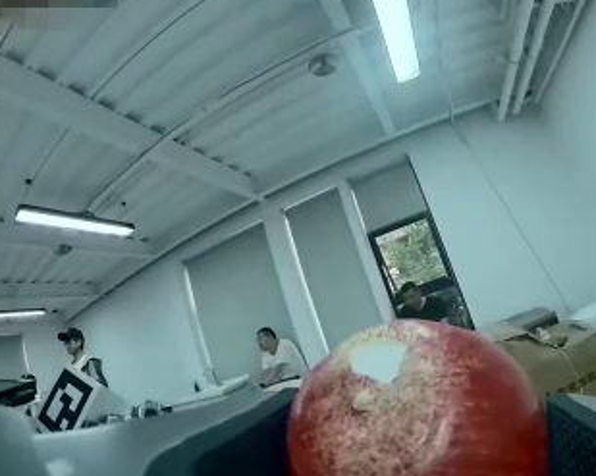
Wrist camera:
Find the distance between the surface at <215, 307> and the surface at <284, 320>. Looks like 107.9cm.
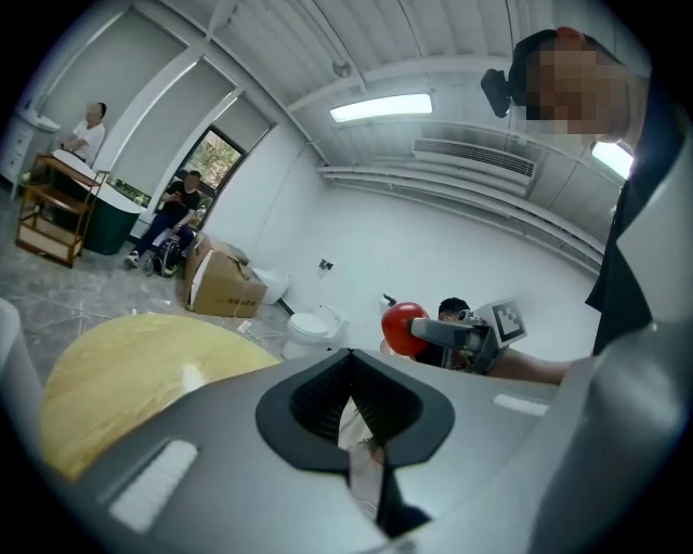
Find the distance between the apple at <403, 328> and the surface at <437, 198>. Looks like 243.1cm.
